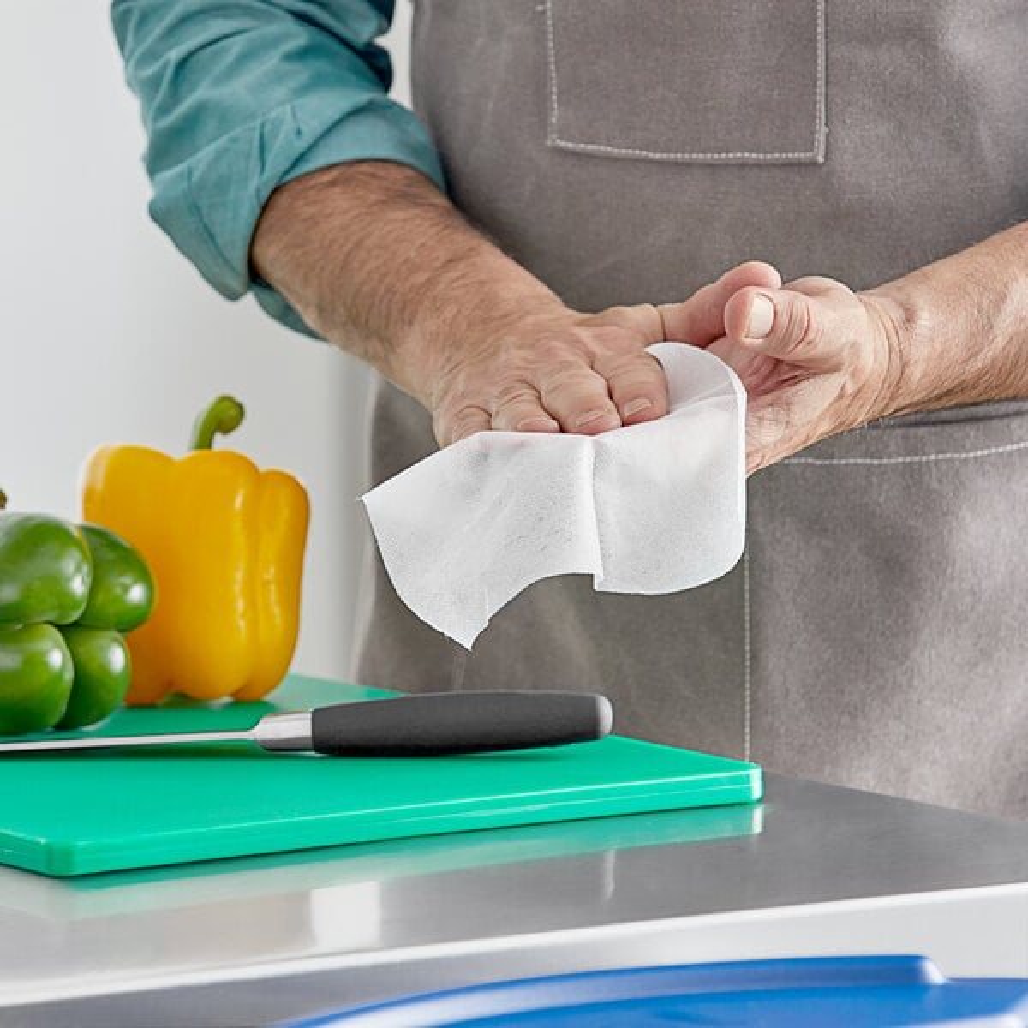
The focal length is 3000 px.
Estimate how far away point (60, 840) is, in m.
0.955
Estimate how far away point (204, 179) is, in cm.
141.5
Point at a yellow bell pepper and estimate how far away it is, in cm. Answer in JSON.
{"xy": [206, 561], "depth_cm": 133.9}
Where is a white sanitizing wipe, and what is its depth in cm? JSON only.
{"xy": [571, 504], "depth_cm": 104.0}
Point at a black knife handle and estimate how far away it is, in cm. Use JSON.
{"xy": [458, 723], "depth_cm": 108.4}
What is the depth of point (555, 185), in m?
1.412
